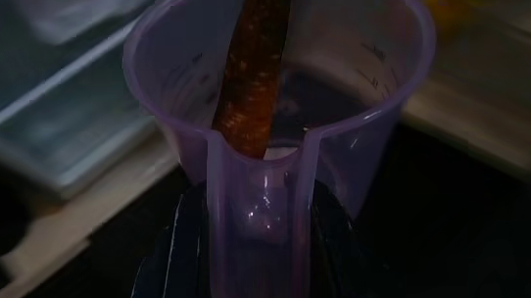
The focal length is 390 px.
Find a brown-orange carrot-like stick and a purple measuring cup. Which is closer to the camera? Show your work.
Brown-orange carrot-like stick: at (251, 81), depth ~ 12.2 cm
Purple measuring cup: at (360, 49), depth ~ 14.6 cm
Depths: 12.2 < 14.6
Answer: brown-orange carrot-like stick
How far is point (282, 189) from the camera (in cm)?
9.2
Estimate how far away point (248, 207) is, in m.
0.09
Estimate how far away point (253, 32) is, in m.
0.12
